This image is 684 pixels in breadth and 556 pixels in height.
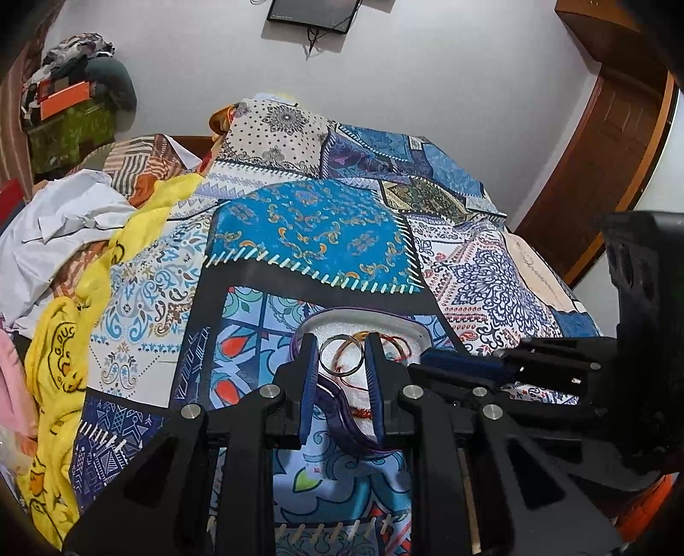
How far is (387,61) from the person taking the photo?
1.035m

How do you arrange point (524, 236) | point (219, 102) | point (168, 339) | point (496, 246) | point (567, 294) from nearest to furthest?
point (168, 339) < point (496, 246) < point (567, 294) < point (219, 102) < point (524, 236)

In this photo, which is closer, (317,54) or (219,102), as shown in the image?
(317,54)

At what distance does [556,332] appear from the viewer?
223 mm

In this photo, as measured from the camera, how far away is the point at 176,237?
0.213 metres

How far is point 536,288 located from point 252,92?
1452 mm

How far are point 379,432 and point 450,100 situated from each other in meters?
1.707

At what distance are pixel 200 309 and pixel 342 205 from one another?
226 mm

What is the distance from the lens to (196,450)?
50 mm

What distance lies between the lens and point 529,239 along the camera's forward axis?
177.8 centimetres

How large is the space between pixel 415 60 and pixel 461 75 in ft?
1.016

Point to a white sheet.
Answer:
[64,222]

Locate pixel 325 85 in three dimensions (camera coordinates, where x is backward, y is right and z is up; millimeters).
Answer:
(-1115, -95, 1000)

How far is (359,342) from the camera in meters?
0.170

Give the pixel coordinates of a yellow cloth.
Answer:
(55,385)

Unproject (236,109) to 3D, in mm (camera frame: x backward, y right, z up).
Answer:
(-487, -249, 387)

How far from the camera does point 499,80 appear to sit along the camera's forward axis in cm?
108.8

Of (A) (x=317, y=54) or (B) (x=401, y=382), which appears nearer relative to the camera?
(B) (x=401, y=382)

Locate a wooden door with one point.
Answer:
[611, 141]

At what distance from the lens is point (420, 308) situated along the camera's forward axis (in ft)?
0.808
